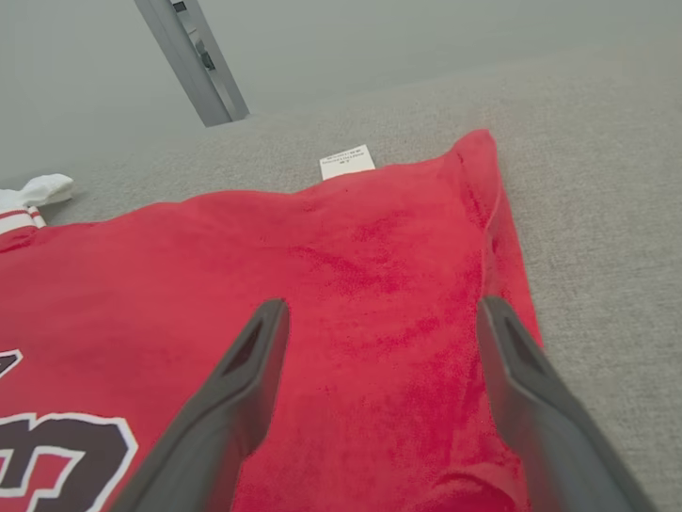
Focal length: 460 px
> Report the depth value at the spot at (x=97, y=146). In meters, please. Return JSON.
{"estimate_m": 0.749}
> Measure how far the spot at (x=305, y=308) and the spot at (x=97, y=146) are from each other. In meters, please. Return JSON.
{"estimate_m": 0.707}
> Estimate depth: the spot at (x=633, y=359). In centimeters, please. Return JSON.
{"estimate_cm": 12.5}
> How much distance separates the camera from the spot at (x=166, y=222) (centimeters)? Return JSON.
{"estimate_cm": 22.0}
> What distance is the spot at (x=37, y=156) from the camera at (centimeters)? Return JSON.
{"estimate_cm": 78.5}
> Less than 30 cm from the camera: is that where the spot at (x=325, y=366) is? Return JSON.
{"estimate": true}
